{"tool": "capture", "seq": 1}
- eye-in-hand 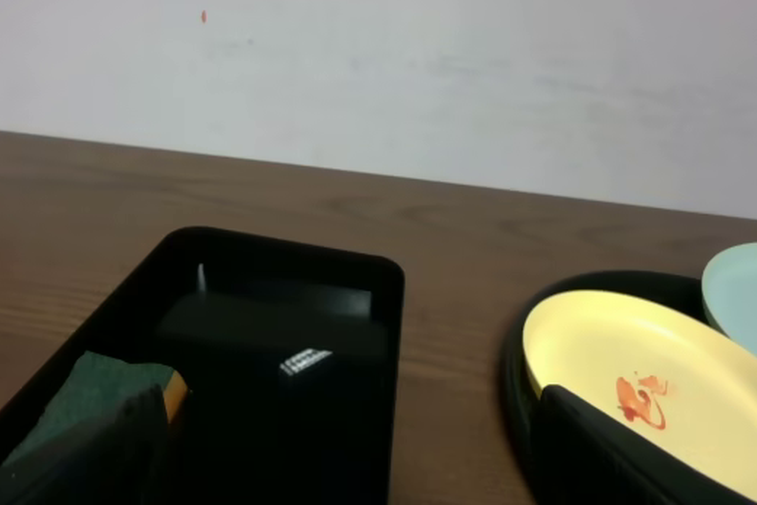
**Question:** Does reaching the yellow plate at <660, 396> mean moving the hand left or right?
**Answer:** Right

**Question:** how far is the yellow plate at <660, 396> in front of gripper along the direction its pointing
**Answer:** 17.4cm

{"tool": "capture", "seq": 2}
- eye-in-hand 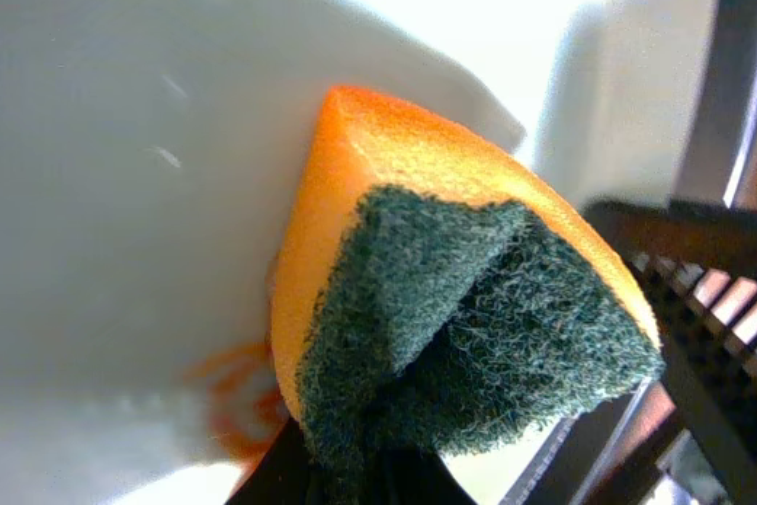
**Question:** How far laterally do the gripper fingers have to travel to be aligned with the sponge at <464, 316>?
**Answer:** 1.8cm right

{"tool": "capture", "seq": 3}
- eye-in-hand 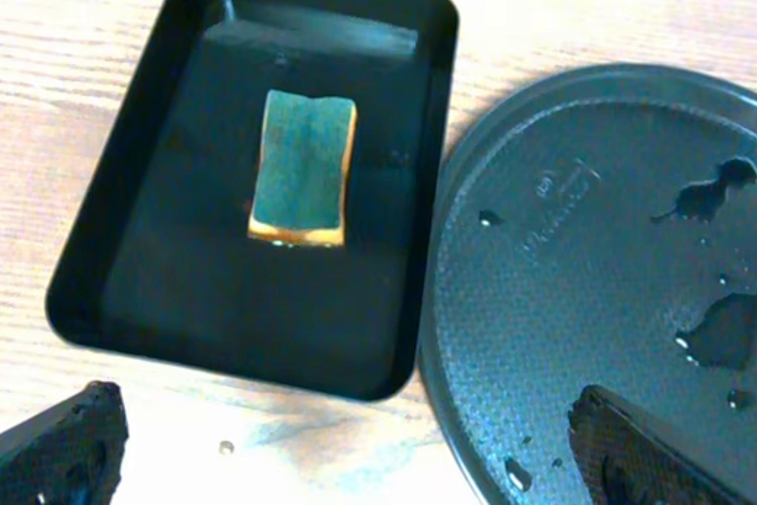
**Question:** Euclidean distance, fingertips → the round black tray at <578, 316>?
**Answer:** 24.6cm

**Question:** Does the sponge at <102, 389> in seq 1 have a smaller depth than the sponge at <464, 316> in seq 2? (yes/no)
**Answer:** No

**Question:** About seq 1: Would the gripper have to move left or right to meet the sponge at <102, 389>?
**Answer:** Left

